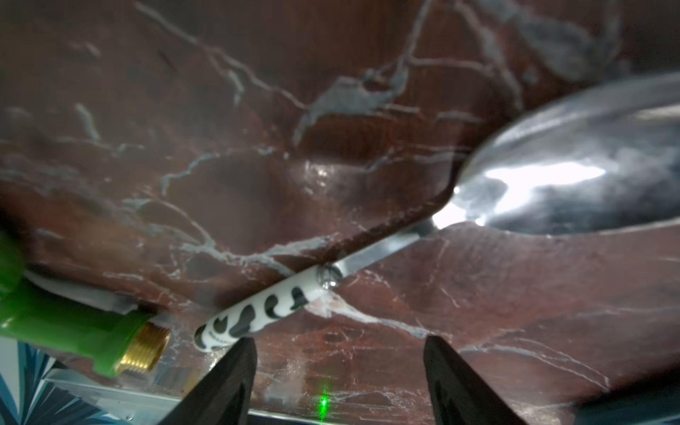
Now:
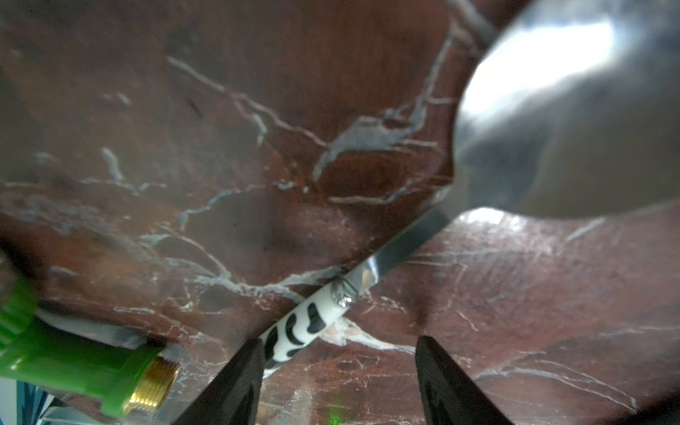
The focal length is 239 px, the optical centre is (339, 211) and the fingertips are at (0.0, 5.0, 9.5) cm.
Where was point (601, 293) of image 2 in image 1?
[581, 273]
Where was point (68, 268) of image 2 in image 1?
[54, 231]
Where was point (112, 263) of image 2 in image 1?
[97, 228]
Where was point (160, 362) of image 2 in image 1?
[151, 327]
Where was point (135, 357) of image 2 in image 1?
[126, 322]
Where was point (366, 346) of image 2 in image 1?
[351, 319]
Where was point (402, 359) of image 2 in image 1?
[385, 333]
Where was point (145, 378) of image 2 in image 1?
[135, 341]
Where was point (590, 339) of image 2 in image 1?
[568, 318]
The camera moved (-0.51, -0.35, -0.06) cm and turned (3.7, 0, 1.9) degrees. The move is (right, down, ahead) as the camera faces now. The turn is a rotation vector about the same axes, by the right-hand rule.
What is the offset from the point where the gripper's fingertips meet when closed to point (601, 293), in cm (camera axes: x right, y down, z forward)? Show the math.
In image 1: (581, 273)
Lens distortion: small
With the camera's turn undone = (581, 273) rotated by (-3.7, 0, -1.9) degrees = (588, 281)
Parallax in x = 588 - 601 = -13 px
Pixels from centre = 588 - 339 = 249 px
Depth = (focal length * move right - pixels from centre * move ahead) / parallax = (239 * (-0.51) - 249 * (-0.06)) / (-13) = (-121.89 - (-14.94)) / (-13) = -106.95 / (-13) = 8.2 cm
Right of the camera: about 9.1 cm
Down from the camera: about 2.6 cm
From the fingertips = (right, down, depth) - fingertips = (9.1, 2.6, 8.2) - (0.0, 5.0, 9.5) = (9.1, -2.4, -1.3) cm
Between the fingers? no
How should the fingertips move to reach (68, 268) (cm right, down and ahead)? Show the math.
In image 1: (54, 231)
Lens distortion: small
With the camera's turn undone = (54, 231) rotated by (-3.7, 0, -1.9) degrees = (53, 256)
Parallax in x = 53 - 68 = -15 px
Pixels from centre = 53 - 339 = -286 px
Depth = (focal length * move right - pixels from centre * move ahead) / parallax = (239 * (-0.51) - (-286) * (-0.06)) / (-15) = (-121.89 - 17.16) / (-15) = -139.05 / (-15) = 9.3 cm
Right of the camera = (x - centre x) * depth / focal length = (68 - 339) * 9.3 / 239 = -10.5 cm
Down from the camera = (y - centre y) * depth / focal length = (268 - 211) * 9.3 / 239 = 2.2 cm
From the fingertips = (right, down, depth) - fingertips = (-10.5, 2.2, 9.3) - (0.0, 5.0, 9.5) = (-10.5, -2.8, -0.2) cm
Between the fingers? no
